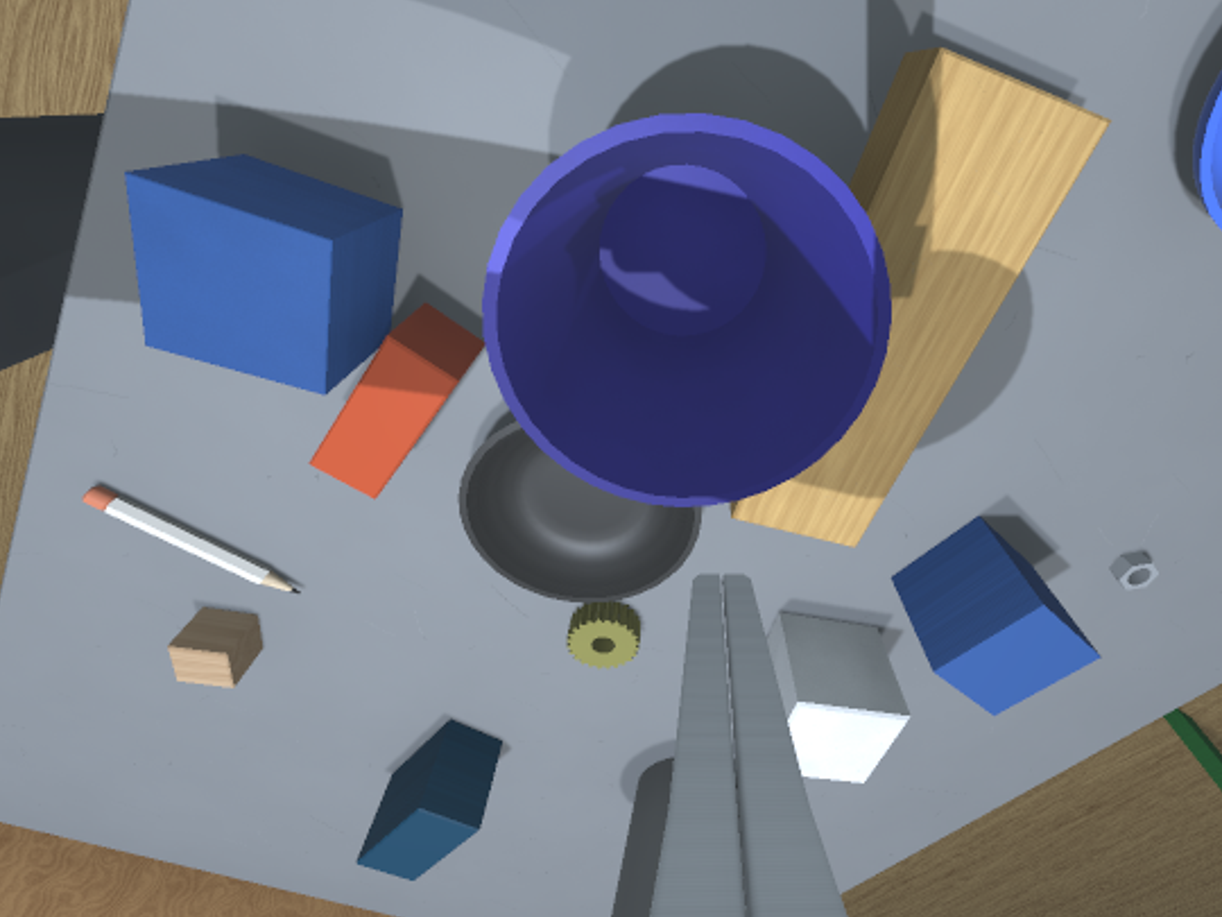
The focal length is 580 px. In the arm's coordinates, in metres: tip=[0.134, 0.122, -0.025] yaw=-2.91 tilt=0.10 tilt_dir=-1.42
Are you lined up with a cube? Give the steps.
Cube: at (263, 268)
Where the gripper would land: (711, 488)
Gap right in the picture ~ -0.119 m
Gap up in the picture ~ 0.048 m
Picture right, in the arm's axes = (cos(yaw), sin(yaw)) = (cos(-2.91), sin(-2.91)) = (-0.973, -0.230)
Picture up, in the arm's axes = (-sin(yaw), cos(yaw)) = (0.230, -0.973)
Move = gap right * picture right + gap up * picture up = -0.119 * (-0.973, -0.230) + 0.048 * (0.230, -0.973) = (0.127, -0.019) m
Goal = tip + move = (0.134, 0.122) + (0.127, -0.019) = (0.261, 0.103) m
Distance to move = sqrt(0.127**2 + (-0.019)**2) = 0.128 m
Lined up (within 0.02 m)? 0.128 >= 0.02, so no
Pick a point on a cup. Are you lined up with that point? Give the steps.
Cup: at (686, 309)
Where the gripper would land: (711, 488)
Gap right in the picture ~ -0.005 m
Gap up in the picture ~ 0.023 m
Picture right, in the arm's axes = (cos(yaw), sin(yaw)) = (cos(-2.91), sin(-2.91)) = (-0.973, -0.230)
Picture up, in the arm's axes = (-sin(yaw), cos(yaw)) = (0.230, -0.973)
Move = gap right * picture right + gap up * picture up = -0.005 * (-0.973, -0.230) + 0.023 * (0.230, -0.973) = (0.010, -0.021) m
Goal = tip + move = (0.134, 0.122) + (0.010, -0.021) = (0.144, 0.101) m
Distance to move = sqrt(0.010**2 + (-0.021)**2) = 0.023 m
Lined up (within 0.02 m)? 0.023 >= 0.02, so no
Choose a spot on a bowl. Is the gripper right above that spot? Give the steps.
Bowl: at (566, 526)
Where the gripper would land: (711, 488)
Gap right in the picture ~ -0.057 m
Gap up in the picture ~ -0.077 m
Picture right, in the arm's axes = (cos(yaw), sin(yaw)) = (cos(-2.91), sin(-2.91)) = (-0.973, -0.230)
Picture up, in the arm's axes = (-sin(yaw), cos(yaw)) = (0.230, -0.973)
Move = gap right * picture right + gap up * picture up = -0.057 * (-0.973, -0.230) + (-0.077) * (0.230, -0.973) = (0.038, 0.088) m
Goal = tip + move = (0.134, 0.122) + (0.038, 0.088) = (0.172, 0.210) m
Distance to move = sqrt(0.038**2 + 0.088**2) = 0.096 m
Lined up (within 0.02 m)? 0.096 >= 0.02, so no
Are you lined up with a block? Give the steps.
Block: at (951, 261)
Where the gripper would land: (711, 488)
Gap right in the picture ~ 0.076 m
Gap up in the picture ~ 0.047 m
Picture right, in the arm's axes = (cos(yaw), sin(yaw)) = (cos(-2.91), sin(-2.91)) = (-0.973, -0.230)
Picture up, in the arm's axes = (-sin(yaw), cos(yaw)) = (0.230, -0.973)
Move = gap right * picture right + gap up * picture up = 0.076 * (-0.973, -0.230) + 0.047 * (0.230, -0.973) = (-0.063, -0.063) m
Goal = tip + move = (0.134, 0.122) + (-0.063, -0.063) = (0.071, 0.059) m
Distance to move = sqrt((-0.063)**2 + (-0.063)**2) = 0.089 m
Lined up (within 0.02 m)? 0.089 >= 0.02, so no
